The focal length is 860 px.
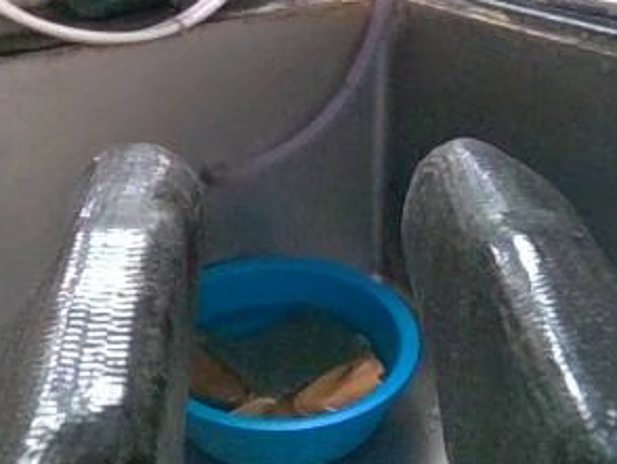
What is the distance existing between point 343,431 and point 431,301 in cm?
37.0

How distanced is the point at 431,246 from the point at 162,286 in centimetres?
3.6

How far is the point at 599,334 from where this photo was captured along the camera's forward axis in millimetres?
66

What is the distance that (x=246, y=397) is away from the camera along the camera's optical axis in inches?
19.27

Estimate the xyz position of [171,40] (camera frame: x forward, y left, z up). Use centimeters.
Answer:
(47.9, 8.1, 11.2)

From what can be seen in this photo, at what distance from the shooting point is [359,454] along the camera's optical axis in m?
0.484

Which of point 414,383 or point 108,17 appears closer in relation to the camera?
point 108,17

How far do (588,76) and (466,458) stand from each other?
38.5 centimetres

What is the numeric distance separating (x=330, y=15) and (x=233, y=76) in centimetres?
7.7

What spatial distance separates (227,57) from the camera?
1.656ft

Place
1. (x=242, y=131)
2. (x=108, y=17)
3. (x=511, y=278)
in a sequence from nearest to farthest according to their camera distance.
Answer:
(x=511, y=278)
(x=108, y=17)
(x=242, y=131)

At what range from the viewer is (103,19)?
0.457m

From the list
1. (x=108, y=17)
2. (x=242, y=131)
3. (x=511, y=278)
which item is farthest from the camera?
(x=242, y=131)

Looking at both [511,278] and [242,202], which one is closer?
[511,278]

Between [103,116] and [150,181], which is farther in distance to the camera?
[103,116]

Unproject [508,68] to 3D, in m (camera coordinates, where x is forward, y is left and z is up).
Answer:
(0.475, -0.112, 0.093)

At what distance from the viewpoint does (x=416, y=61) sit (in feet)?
1.767

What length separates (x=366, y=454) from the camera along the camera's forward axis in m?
0.484

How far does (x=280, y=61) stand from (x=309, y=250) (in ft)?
0.456

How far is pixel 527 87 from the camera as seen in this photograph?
467 millimetres

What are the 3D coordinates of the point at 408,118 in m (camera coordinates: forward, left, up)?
(0.560, -0.065, 0.076)

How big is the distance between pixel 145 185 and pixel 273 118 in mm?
463

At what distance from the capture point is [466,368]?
8.2 cm
